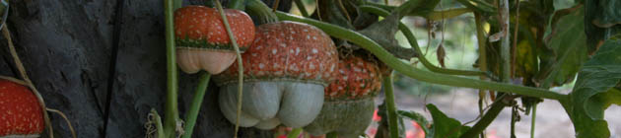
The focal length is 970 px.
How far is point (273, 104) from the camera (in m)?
1.233
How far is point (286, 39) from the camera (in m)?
1.251
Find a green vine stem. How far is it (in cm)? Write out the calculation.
Location: (416, 71)
Opposite edges: (276, 14), (564, 97)
Span in the image = √((564 − 276)² + (97 − 14)²) = 300 px
Physical span ≈ 41.2 cm
Distance = focal length × physical span / span in the image = 970 × 41.2 / 300 = 133.2 cm
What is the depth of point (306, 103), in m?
1.250
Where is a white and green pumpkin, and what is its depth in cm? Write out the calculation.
Location: (281, 77)
Opposite edges: (230, 120), (327, 35)
Span in the image = √((327 − 230)² + (120 − 35)²) = 129 px
Physical span ≈ 16.7 cm
Distance = focal length × physical span / span in the image = 970 × 16.7 / 129 = 125.6 cm
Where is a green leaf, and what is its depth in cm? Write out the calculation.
Location: (564, 51)
Opposite edges: (548, 87), (582, 8)
Span in the image = √((582 − 548)² + (87 − 8)²) = 86 px
Physical span ≈ 15.4 cm
Distance = focal length × physical span / span in the image = 970 × 15.4 / 86 = 173.7 cm
